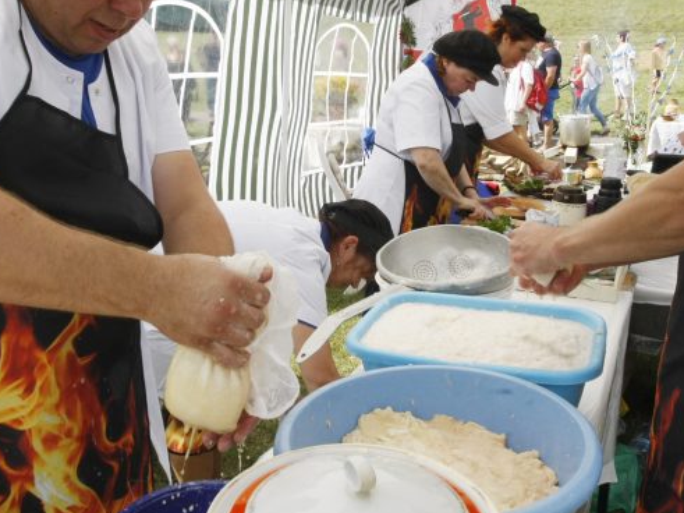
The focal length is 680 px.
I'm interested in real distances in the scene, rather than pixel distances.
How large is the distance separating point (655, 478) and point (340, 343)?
3.27m

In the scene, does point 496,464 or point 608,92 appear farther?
point 608,92

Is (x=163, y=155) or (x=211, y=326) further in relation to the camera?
(x=163, y=155)

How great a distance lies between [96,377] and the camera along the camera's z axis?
1378mm

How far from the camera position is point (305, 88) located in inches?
258

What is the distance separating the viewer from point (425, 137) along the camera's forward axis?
3.83 metres

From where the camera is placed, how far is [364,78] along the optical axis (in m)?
8.13

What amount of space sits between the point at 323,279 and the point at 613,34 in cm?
2253

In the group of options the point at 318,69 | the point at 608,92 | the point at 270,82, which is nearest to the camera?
the point at 270,82

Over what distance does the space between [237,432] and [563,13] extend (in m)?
25.1

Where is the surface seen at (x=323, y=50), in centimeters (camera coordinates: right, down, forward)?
(-18, -217, 708)

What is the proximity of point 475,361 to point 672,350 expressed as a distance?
1.39ft

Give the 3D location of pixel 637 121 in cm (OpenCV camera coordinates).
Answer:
(340, -155, 762)

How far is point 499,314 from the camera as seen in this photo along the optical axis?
73.2 inches

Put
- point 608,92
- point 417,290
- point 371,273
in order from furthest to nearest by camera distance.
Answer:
point 608,92 > point 371,273 > point 417,290

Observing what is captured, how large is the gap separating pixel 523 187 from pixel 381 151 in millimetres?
1326

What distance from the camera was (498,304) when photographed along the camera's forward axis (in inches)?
75.4

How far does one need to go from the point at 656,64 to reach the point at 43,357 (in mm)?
11826

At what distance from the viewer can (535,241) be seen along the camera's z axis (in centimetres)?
158

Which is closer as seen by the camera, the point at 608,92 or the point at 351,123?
the point at 351,123

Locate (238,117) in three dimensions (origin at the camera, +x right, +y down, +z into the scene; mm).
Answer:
(-856, -1167, 5677)

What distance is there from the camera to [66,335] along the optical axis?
4.24 ft

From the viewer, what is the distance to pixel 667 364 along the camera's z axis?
1.47 m
